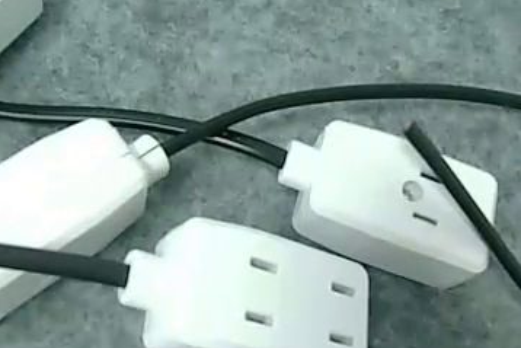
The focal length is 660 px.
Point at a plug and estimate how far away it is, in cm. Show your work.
Position in the image: (233, 296)
Edge pixels: (129, 278), (367, 328)
Size in pixels = sqrt((367 - 129)**2 + (328 - 278)**2) = 243 px
Actual size ~ 5.5 cm
Depth = focal length * actual size / size in pixels = 660 * 5.5 / 243 = 14.9 cm
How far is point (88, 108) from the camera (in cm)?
16.7
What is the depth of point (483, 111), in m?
0.20
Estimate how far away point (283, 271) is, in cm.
14.7
